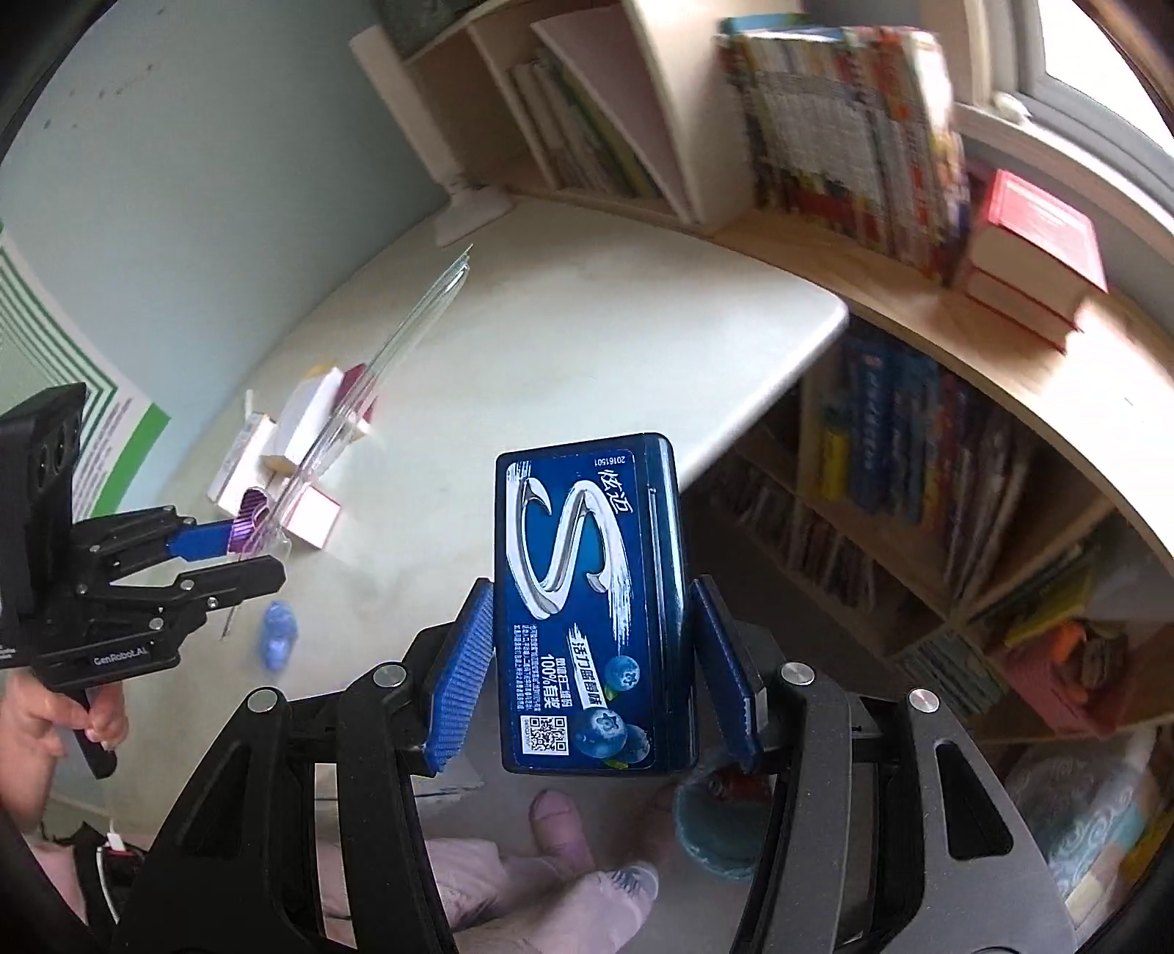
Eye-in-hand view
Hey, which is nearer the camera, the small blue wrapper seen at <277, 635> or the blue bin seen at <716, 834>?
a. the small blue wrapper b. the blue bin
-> a
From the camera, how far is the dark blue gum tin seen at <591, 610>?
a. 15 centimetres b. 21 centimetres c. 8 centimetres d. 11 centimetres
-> d
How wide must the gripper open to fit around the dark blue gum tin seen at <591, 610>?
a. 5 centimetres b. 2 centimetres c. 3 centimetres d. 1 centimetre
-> a
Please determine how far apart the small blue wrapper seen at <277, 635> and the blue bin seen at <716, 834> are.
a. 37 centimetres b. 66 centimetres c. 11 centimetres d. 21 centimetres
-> b
